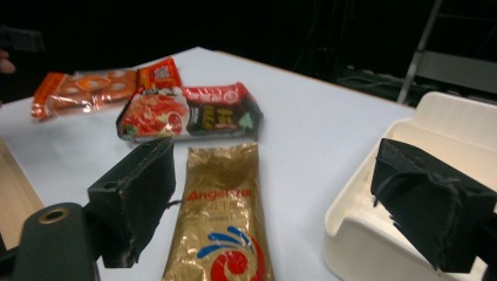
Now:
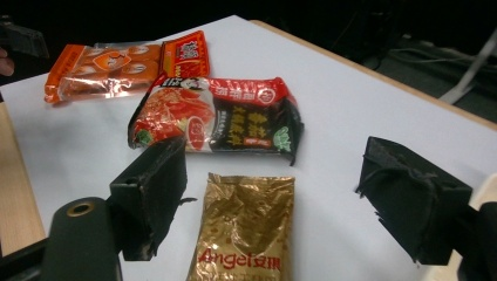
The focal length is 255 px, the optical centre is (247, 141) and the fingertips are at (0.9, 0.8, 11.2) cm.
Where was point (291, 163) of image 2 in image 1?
[255, 140]
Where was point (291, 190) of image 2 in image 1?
[255, 153]
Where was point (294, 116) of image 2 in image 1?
[254, 108]
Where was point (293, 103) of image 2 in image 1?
[253, 99]
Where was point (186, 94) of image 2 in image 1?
[164, 98]
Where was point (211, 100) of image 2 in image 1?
[185, 101]
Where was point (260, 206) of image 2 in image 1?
[232, 165]
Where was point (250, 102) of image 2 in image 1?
[217, 102]
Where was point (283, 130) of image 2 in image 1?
[245, 115]
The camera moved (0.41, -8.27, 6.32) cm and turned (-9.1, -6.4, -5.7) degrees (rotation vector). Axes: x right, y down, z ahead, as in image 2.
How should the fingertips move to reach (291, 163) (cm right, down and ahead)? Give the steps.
Same point in image 1: (255, 140)
Lens distortion: small
Corrected for the turn = (255, 140) rotated by (9.1, 6.4, 5.7) degrees = (286, 101)
Parallax in y = 101 - 163 = -62 px
Pixels from centre = 101 - 141 = -40 px
Depth = (focal length × move down - pixels from centre × move ahead) / parallax = (255 × (-8.27) - (-40) × 6.32) / (-62) = (-2108.85 - (-252.8)) / (-62) = -1856.05 / (-62) = 29.9 cm
Right of the camera = (x - centre x) × depth / focal length = (291 - 247) × 29.9 / 255 = 5.2 cm
Down from the camera = (y - centre y) × depth / focal length = (163 - 141) × 29.9 / 255 = 2.6 cm
Offset = (right, down, depth) - fingertips = (5.2, 2.6, 29.9) - (0.9, 0.8, 11.2) = (4.3, 1.8, 18.7) cm
Is that point where the fingertips would close? no
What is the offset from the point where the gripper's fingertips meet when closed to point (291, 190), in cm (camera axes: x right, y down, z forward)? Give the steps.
Same point in image 1: (255, 153)
Lens distortion: small
Corrected for the turn = (255, 153) rotated by (9.1, 6.4, 5.7) degrees = (285, 115)
Parallax in y = 115 - 190 = -75 px
Pixels from centre = 115 - 141 = -26 px
Depth = (focal length × move down - pixels from centre × move ahead) / parallax = (255 × (-8.27) - (-26) × 6.32) / (-75) = (-2108.85 - (-164.32)) / (-75) = -1944.53 / (-75) = 25.9 cm
Right of the camera = (x - centre x) × depth / focal length = (291 - 247) × 25.9 / 255 = 4.5 cm
Down from the camera = (y - centre y) × depth / focal length = (190 - 141) × 25.9 / 255 = 5.0 cm
Offset = (right, down, depth) - fingertips = (4.5, 5.0, 25.9) - (0.9, 0.8, 11.2) = (3.6, 4.2, 14.7) cm
Is that point where the fingertips would close? no
